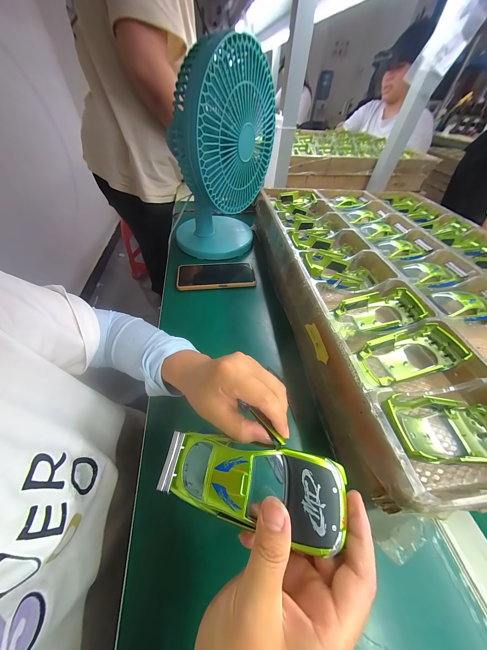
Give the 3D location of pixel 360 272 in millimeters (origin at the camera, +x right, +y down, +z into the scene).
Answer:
(211, -96, 376)

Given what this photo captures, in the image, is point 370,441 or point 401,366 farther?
point 401,366

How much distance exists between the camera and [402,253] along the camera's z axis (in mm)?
402

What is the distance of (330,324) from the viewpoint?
0.796 ft

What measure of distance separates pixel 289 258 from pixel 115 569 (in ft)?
1.541

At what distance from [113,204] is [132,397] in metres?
0.686

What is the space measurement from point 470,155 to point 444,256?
1.611 meters

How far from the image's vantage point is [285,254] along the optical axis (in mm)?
372

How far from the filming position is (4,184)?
0.978 metres

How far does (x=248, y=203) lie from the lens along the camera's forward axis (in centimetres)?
47.0

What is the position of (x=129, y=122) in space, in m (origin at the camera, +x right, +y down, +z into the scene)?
(-0.318, -0.566, 0.578)

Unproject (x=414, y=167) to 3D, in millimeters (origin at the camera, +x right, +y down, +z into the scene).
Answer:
(568, -524, 689)

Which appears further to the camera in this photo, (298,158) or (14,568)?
(298,158)

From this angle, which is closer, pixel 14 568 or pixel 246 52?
pixel 14 568

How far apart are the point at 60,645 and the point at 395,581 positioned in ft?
1.019

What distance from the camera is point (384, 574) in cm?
18.8

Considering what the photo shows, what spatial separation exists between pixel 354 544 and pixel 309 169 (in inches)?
32.20

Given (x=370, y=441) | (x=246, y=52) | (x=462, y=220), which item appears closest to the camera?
(x=370, y=441)

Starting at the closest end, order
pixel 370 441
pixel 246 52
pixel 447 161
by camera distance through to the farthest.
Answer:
pixel 370 441, pixel 246 52, pixel 447 161

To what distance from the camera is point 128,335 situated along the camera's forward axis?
28.3 centimetres

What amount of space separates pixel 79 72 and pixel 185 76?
56.2cm

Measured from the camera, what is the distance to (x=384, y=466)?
6.56 inches

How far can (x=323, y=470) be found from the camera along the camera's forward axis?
0.139 m
